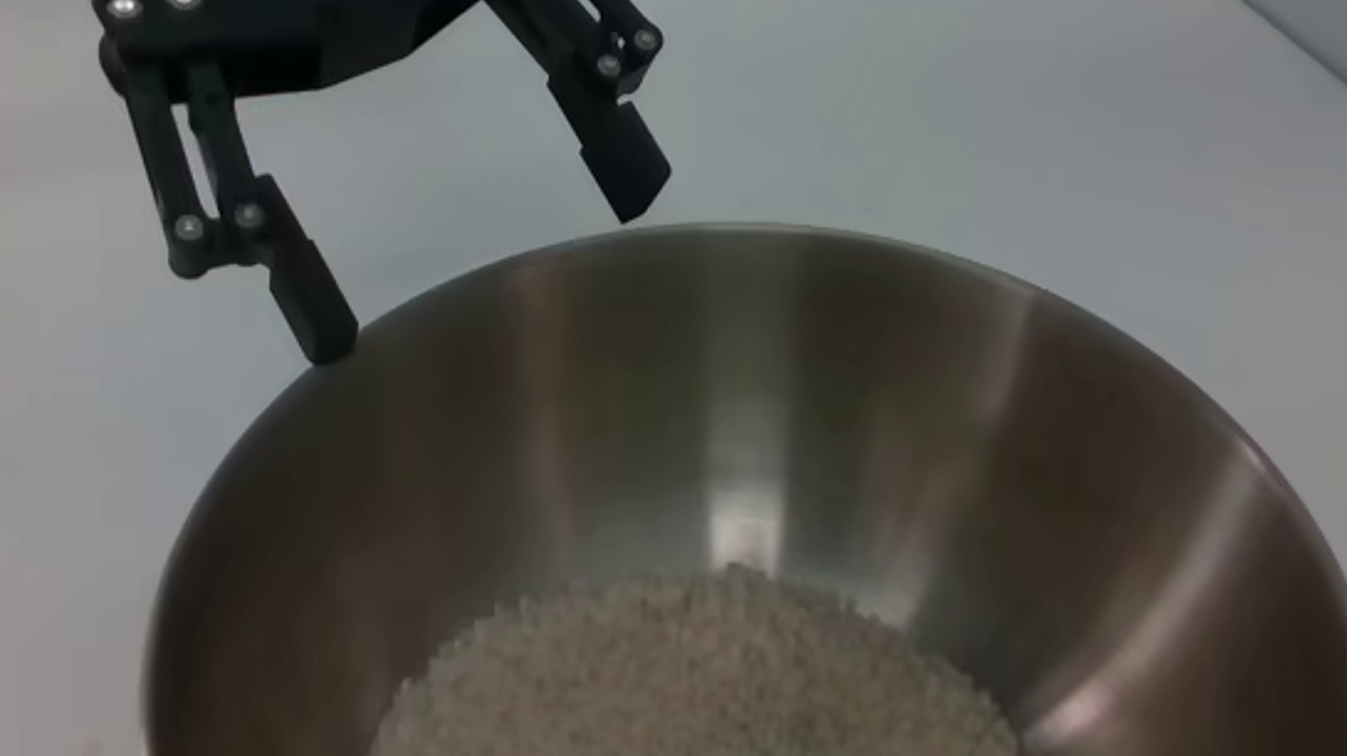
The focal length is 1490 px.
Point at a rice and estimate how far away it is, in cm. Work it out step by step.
Pixel: (727, 727)
Edge pixels: (381, 726), (1007, 726)
Size in the image = 1007 - 381 = 626 px
Actual size ≈ 14.5 cm
Depth = focal length · actual size / size in the image = 1490 · 14.5 / 626 = 34.5 cm
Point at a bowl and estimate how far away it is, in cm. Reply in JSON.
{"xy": [881, 423], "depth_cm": 38.4}
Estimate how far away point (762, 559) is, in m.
0.39
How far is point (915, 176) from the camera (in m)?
0.54
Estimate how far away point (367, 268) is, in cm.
50.7
